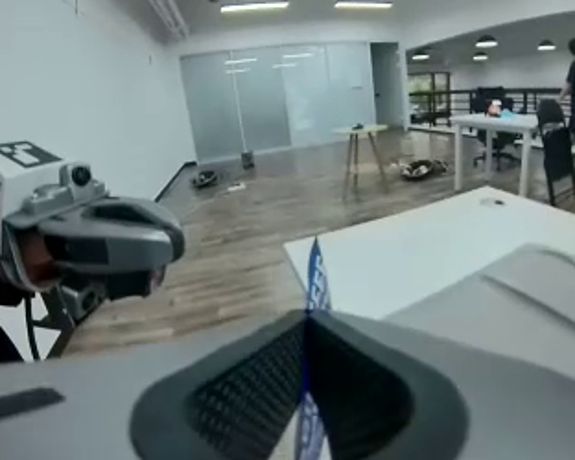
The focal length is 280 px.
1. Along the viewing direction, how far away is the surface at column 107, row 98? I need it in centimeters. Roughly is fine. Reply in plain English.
From the lens, the surface at column 107, row 98 is about 221 centimeters away.
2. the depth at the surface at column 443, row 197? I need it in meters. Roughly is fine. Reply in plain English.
The estimated depth of the surface at column 443, row 197 from the camera is 2.43 meters.
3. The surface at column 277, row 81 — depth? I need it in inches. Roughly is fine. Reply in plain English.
The surface at column 277, row 81 sits 202 inches from the camera.
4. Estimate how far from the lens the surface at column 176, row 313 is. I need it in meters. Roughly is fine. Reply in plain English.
The surface at column 176, row 313 lies at roughly 1.58 meters from the camera.
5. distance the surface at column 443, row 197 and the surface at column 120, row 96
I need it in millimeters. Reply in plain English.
Straight-line distance, the surface at column 443, row 197 to the surface at column 120, row 96: 3460 millimeters.
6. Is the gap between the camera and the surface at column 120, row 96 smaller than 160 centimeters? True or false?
False.
